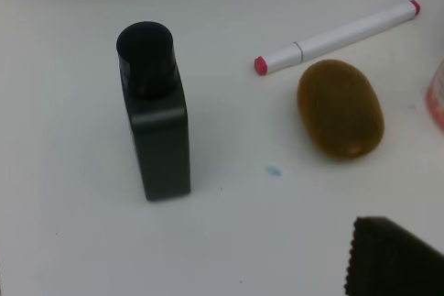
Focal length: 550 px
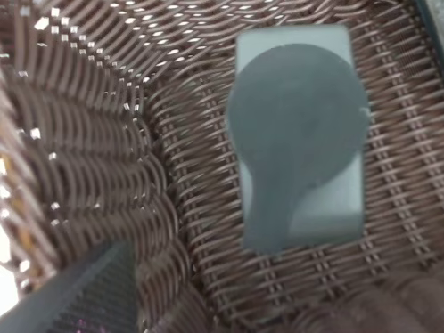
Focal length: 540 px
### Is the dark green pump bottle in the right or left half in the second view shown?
Right.

